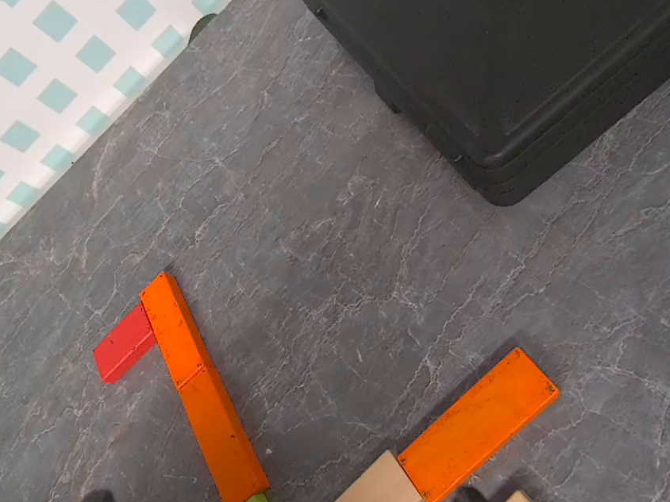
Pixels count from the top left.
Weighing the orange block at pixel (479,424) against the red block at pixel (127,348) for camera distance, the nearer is the orange block.
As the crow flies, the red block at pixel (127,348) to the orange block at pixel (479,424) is 10.9 inches.
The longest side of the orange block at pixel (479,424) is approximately 3.5 inches.
